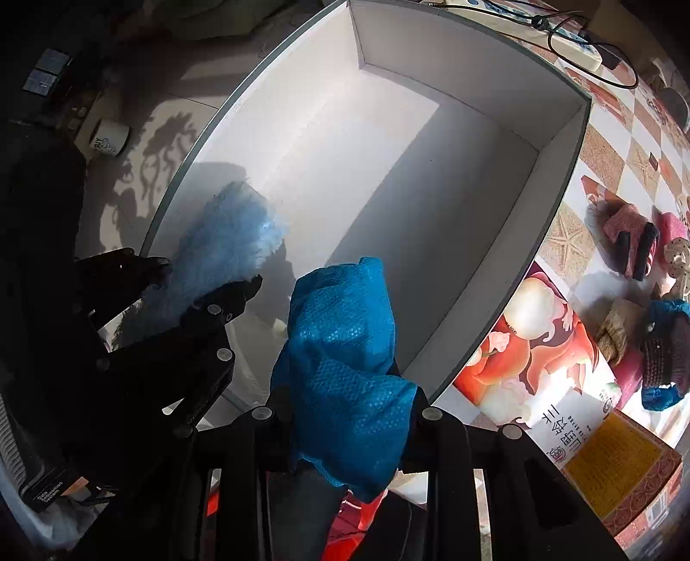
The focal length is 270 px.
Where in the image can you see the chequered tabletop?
(604,147)

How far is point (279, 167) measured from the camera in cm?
22.3

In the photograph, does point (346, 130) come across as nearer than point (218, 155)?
No

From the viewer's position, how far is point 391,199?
0.20 meters

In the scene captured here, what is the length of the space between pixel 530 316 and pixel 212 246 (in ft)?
0.58

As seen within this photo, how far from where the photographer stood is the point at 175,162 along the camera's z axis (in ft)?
3.10

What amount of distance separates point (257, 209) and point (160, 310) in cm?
7.4

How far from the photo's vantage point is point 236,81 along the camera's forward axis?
858 millimetres

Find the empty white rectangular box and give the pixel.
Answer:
(556, 143)

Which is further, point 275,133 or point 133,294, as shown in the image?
point 275,133

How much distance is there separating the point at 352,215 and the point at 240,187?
0.352ft

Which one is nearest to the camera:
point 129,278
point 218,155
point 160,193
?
point 129,278

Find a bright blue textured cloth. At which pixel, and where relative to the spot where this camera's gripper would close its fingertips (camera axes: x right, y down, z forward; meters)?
(345, 345), offset (-0.002, -0.020, -0.042)

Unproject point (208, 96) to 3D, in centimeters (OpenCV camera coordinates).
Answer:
(-68.5, -97.4, 89.9)

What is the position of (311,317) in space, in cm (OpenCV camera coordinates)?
(-1.2, 0.8, 8.9)

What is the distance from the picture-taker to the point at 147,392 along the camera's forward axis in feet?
0.26

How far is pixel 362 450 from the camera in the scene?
0.221 feet

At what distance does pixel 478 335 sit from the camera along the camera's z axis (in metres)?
0.10

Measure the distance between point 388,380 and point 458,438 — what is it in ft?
0.09

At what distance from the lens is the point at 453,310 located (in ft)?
0.59
